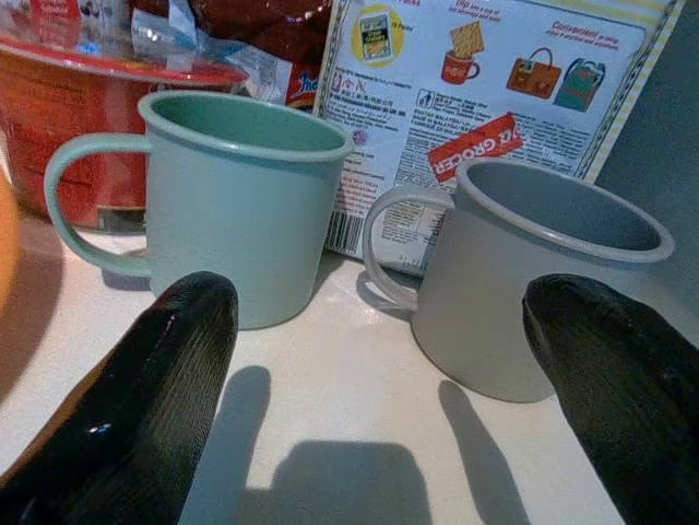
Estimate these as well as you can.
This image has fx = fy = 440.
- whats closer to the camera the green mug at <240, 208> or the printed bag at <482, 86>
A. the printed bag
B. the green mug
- B
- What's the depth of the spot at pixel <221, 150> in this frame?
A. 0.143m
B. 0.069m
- A
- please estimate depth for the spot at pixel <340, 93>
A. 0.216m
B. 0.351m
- A
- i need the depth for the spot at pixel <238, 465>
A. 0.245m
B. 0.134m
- B
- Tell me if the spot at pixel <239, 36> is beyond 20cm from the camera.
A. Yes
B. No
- A
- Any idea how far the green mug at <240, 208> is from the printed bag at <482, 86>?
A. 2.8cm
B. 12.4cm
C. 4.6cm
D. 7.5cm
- B
